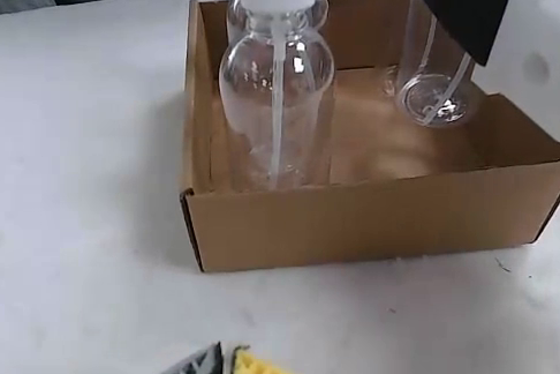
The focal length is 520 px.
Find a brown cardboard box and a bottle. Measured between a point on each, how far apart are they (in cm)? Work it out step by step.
Brown cardboard box: pixel (482, 185), depth ≈ 22.7 cm
Bottle: pixel (277, 74), depth ≈ 19.1 cm
Offset across the image ≈ 9.7 cm
Depth offset = 22.7 - 19.1 = 3.6 cm
Straight-line distance = √(offset across the image² + depth offset²) = √(9.7² + 3.6²) = 10.3 cm
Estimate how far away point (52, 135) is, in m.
0.337
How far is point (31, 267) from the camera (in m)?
0.272
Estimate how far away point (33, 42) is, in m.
0.405
